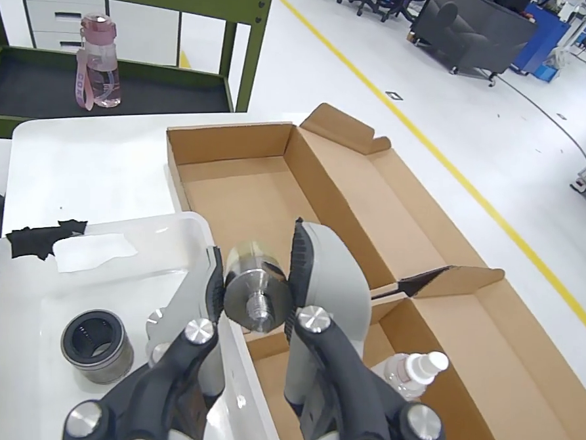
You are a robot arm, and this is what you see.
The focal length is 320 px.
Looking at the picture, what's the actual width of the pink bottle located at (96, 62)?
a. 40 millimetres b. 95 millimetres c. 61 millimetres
b.
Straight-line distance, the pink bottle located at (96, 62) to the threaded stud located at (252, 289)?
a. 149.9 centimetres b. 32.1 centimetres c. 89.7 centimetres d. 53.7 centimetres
c.
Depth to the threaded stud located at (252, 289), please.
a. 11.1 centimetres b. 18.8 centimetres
a.
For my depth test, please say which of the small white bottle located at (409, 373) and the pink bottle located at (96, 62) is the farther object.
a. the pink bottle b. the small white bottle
a.
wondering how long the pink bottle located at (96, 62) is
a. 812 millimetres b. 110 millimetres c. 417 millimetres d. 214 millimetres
d.
